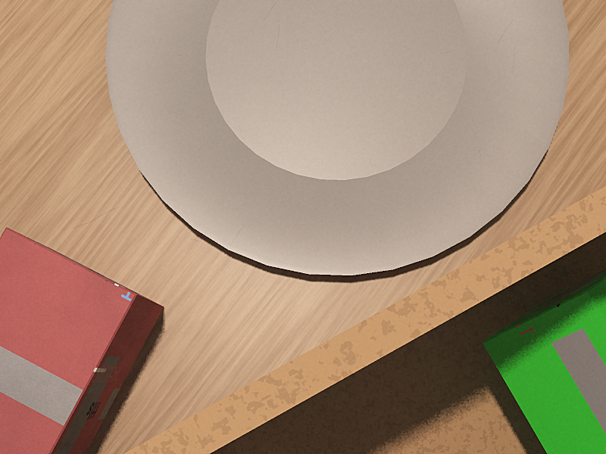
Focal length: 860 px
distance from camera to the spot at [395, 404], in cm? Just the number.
46.4
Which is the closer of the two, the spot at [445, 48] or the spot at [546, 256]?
spot at [546, 256]
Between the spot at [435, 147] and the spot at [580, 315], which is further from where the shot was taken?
spot at [435, 147]
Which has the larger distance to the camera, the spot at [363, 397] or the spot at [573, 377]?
spot at [363, 397]
